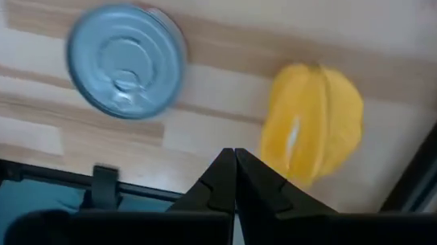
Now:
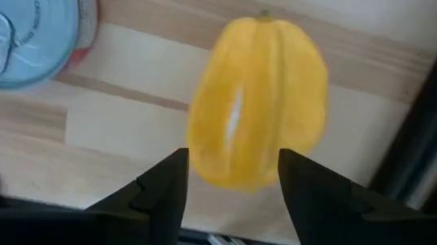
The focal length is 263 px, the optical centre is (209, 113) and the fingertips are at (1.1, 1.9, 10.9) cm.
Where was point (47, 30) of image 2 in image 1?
[160, 81]
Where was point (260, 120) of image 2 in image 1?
[312, 141]
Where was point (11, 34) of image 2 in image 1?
[138, 84]
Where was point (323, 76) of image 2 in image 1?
[360, 107]
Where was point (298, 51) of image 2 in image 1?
[344, 93]
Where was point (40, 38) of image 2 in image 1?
[155, 86]
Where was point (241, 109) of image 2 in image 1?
[298, 132]
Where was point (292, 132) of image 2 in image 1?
[336, 145]
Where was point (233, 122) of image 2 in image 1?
[293, 139]
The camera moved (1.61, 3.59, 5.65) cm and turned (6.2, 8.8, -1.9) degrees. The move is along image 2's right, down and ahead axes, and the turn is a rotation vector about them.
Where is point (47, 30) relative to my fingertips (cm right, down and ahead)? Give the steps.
In image 1: (160, 81)
Lens distortion: small
Corrected for the turn = (160, 81) rotated by (-6.2, -8.8, 1.9) degrees = (118, 107)
Disparity in y = 107 - 30 = 77 px
Pixels from centre = 107 - 113 = -6 px
Depth = (focal length * move down - pixels from centre * move ahead) / disparity = (263 * 3.59 - (-6) * 5.65) / 77 = (944.17 - (-33.9)) / 77 = 978.07 / 77 = 12.7 cm
Right of the camera = (x - centre x) * depth / focal length = (47 - 209) * 12.7 / 263 = -7.8 cm
Down from the camera = (y - centre y) * depth / focal length = (30 - 113) * 12.7 / 263 = -4.0 cm
Offset = (right, down, depth) - fingertips = (-7.8, -4.0, 12.7) - (1.1, 1.9, 10.9) = (-8.9, -5.9, 1.8) cm
Is that point where the fingertips would close? no
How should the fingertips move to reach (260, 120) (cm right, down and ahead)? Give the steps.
In image 1: (312, 141)
Lens distortion: small
Corrected for the turn = (312, 141) rotated by (-6.2, -8.8, 1.9) degrees = (268, 171)
Disparity in y = 171 - 120 = 51 px
Pixels from centre = 171 - 113 = 58 px
Depth = (focal length * move down - pixels from centre * move ahead) / disparity = (263 * 3.59 - 58 * 5.65) / 51 = (944.17 - 327.7) / 51 = 616.47 / 51 = 12.1 cm
Right of the camera = (x - centre x) * depth / focal length = (260 - 209) * 12.1 / 263 = 2.3 cm
Down from the camera = (y - centre y) * depth / focal length = (120 - 113) * 12.1 / 263 = 0.3 cm
Offset = (right, down, depth) - fingertips = (2.3, 0.3, 12.1) - (1.1, 1.9, 10.9) = (1.2, -1.6, 1.2) cm
Is that point where the fingertips would close? no
